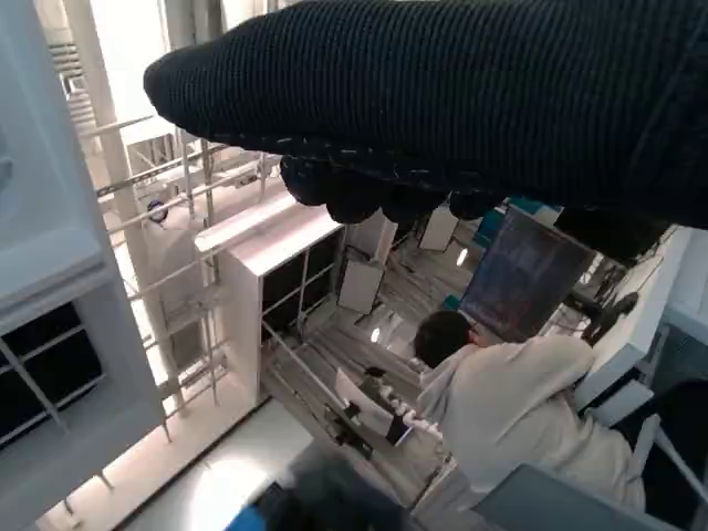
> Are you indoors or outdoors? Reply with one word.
Indoors
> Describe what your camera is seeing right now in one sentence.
A dark ribbed, glove-like shape stretches across the top of a tilted view of a bright indoor workspace, where a dark-haired person in a light top sits near a dark screen and white frames and railings stand to the left.
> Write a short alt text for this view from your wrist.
Tilted view of a person in a light top in a busy indoor workspace, partly covered by a dark ribbed shape.
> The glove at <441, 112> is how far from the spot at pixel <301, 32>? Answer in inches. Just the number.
1.0
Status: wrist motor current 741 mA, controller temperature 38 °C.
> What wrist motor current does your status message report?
The wrist motor current is 741 mA.
